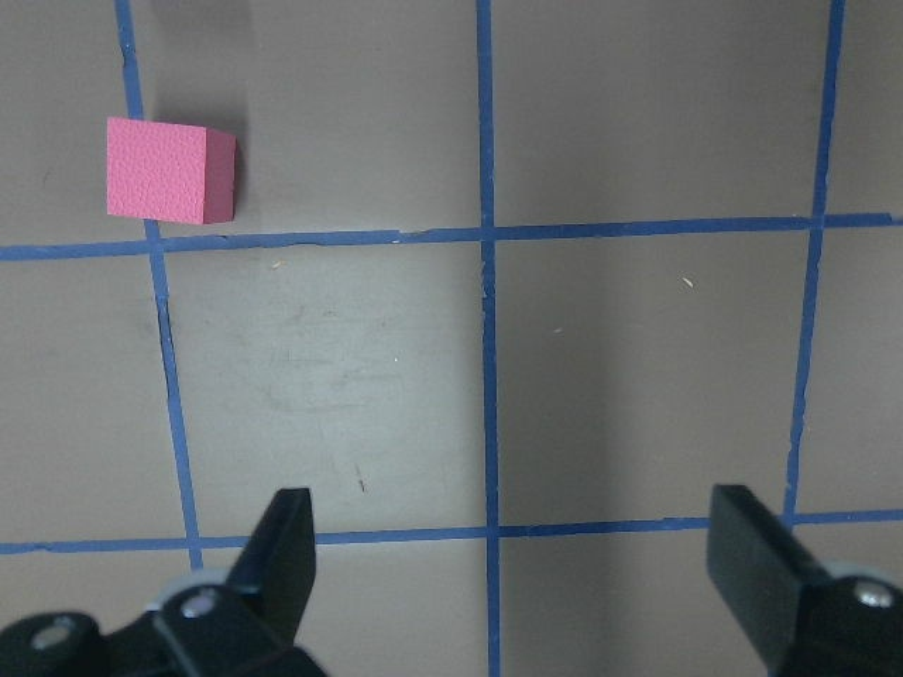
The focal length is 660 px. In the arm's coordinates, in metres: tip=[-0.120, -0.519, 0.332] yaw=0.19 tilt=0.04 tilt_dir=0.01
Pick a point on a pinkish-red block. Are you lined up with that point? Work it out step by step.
Pinkish-red block: pixel (171, 172)
Going straight down, the gripper lands at: (471, 292)
Error right in the image ~ -0.187 m
Error up in the image ~ 0.087 m
Image right, in the arm's axes = (cos(yaw), sin(yaw)) = (cos(0.19), sin(0.19)) = (0.982, 0.189)
Image up, in the arm's axes = (-sin(yaw), cos(yaw)) = (-0.189, 0.982)
Move = error right * image right + error up * image up = -0.187 * (0.982, 0.189) + 0.087 * (-0.189, 0.982) = (-0.200, 0.050) m
New position = tip + move = (-0.120, -0.519) + (-0.200, 0.050) = (-0.320, -0.469) m
Distance to move = sqrt((-0.200)**2 + 0.050**2) = 0.206 m
Lined up (within 0.02 m)? 0.206 >= 0.02, so no
